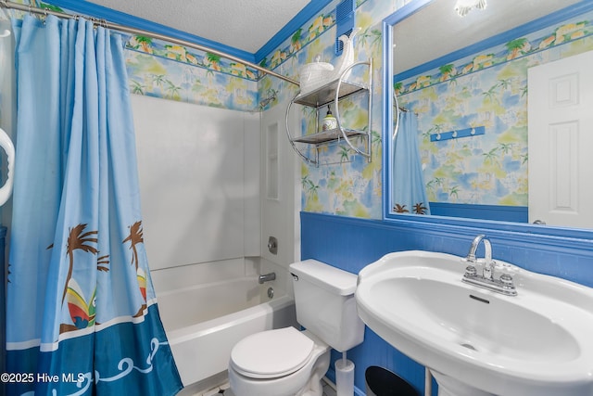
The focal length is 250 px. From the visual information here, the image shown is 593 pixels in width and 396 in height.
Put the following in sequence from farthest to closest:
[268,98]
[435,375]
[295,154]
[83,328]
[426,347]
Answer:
1. [268,98]
2. [295,154]
3. [83,328]
4. [435,375]
5. [426,347]

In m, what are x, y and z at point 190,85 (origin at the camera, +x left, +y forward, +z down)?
(0.88, 2.05, -0.93)

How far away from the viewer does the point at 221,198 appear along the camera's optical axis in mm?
2104

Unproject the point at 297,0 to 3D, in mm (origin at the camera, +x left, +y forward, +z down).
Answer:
(-9, 1572, -1256)

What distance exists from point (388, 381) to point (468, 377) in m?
0.86

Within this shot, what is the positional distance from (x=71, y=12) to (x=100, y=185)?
1424mm

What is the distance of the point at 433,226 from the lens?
39.8 inches

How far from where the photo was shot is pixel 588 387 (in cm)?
43

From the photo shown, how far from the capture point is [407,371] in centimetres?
113

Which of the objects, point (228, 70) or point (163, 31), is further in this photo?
point (228, 70)

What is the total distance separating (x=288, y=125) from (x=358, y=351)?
1465mm

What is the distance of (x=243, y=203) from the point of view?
86.0 inches

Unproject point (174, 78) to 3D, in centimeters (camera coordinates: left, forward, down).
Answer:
(98, 199, -96)

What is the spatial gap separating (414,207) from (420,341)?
69 centimetres

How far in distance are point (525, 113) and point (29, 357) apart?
2045 mm

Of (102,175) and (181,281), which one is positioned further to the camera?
(181,281)

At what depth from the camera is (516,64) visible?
0.85 meters

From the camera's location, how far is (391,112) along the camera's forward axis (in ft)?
3.87

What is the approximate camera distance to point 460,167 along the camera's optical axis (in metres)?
1.01

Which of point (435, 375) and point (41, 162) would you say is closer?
point (435, 375)

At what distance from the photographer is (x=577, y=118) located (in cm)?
74

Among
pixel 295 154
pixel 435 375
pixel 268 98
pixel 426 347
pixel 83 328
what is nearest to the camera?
pixel 426 347

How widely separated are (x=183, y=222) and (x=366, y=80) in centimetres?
162
